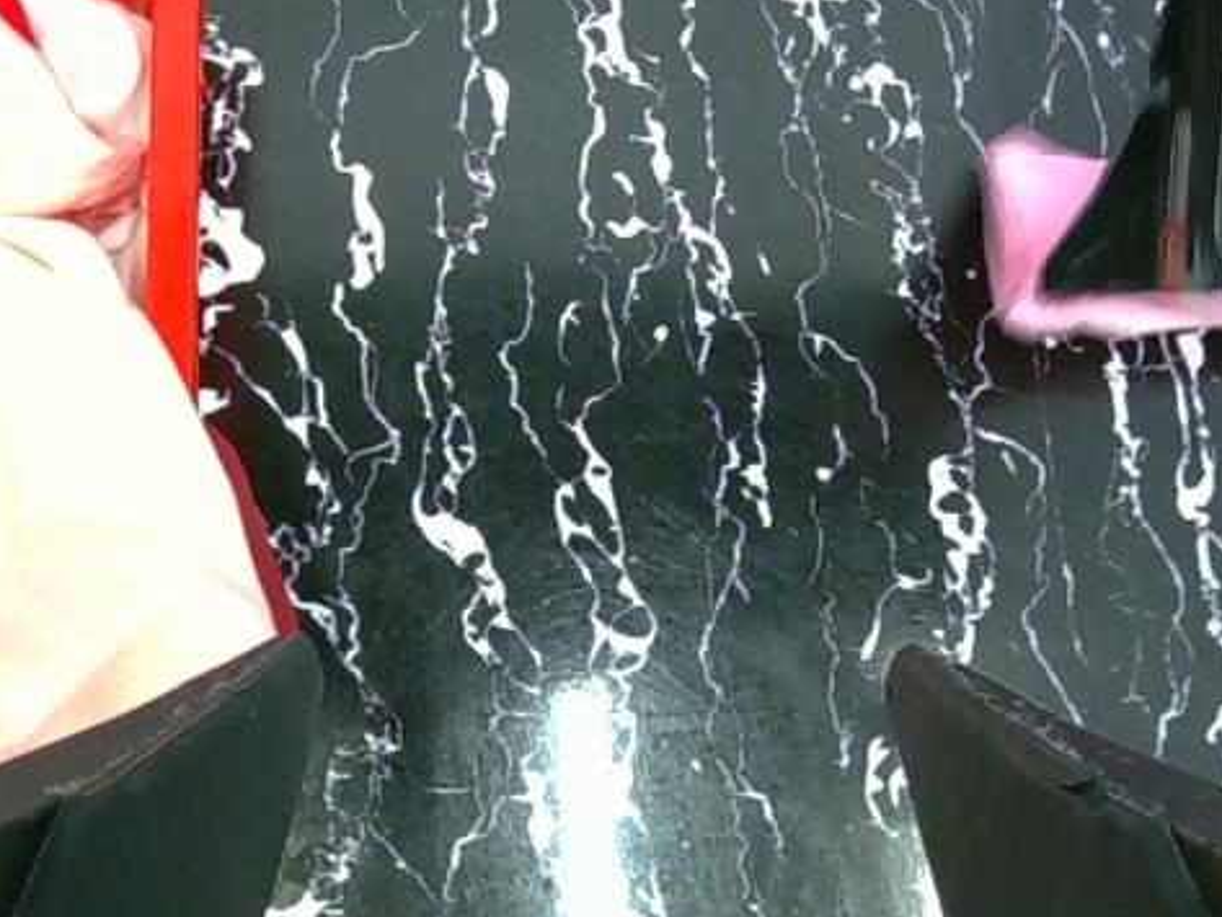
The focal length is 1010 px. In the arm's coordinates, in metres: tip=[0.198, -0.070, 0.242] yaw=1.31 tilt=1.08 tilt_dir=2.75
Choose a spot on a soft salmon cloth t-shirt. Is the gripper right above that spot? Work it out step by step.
Soft salmon cloth t-shirt: pixel (19, 559)
Spot straight below the gripper: (456, 707)
Gap right in the image ≈ -0.125 m
Gap up in the image ≈ 0.033 m
Image right, in the arm's axes = (cos(yaw), sin(yaw)) = (cos(1.31), sin(1.31)) = (0.258, 0.966)
Image up, in the arm's axes = (-sin(yaw), cos(yaw)) = (-0.966, 0.258)
Move = gap right × image right + gap up × image up = -0.125 × (0.258, 0.966) + 0.033 × (-0.966, 0.258) = (-0.064, -0.112) m
Target = tip + move = (0.198, -0.070) + (-0.064, -0.112) = (0.134, -0.182) m
Length of the move = √((-0.064)² + (-0.112)²) = 0.129 m
Lined up (within 0.02 m)? 0.129 ≥ 0.02, so no
